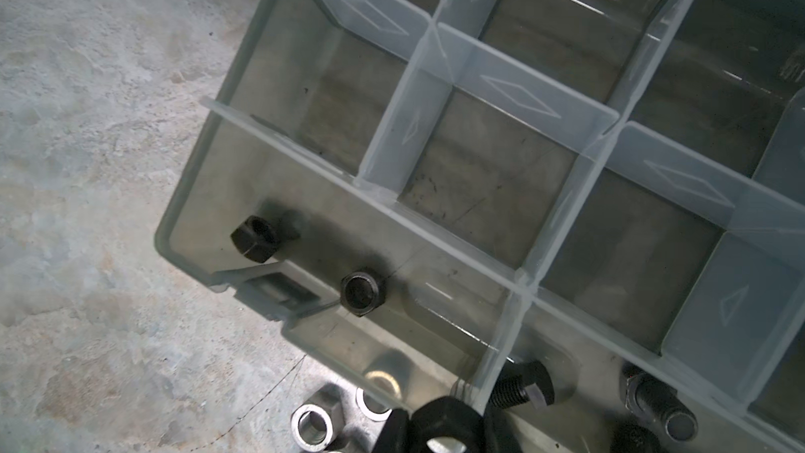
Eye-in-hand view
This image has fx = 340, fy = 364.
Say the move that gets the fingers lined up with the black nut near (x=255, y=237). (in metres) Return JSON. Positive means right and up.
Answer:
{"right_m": -0.091, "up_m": 0.010}
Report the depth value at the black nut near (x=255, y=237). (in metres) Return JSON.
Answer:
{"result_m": 0.168}
